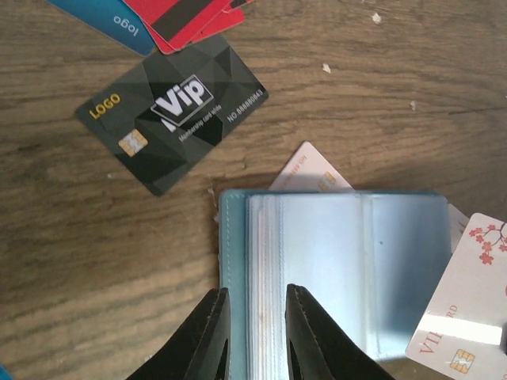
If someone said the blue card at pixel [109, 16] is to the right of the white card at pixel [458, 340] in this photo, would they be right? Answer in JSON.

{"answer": "no"}

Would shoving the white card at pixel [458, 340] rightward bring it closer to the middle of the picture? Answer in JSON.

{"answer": "no"}

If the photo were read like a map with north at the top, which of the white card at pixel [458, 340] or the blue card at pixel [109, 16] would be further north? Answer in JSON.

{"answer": "the blue card"}

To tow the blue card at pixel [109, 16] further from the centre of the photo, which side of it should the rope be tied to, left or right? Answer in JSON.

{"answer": "left"}

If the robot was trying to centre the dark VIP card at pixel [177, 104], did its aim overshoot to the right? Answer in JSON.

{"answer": "yes"}

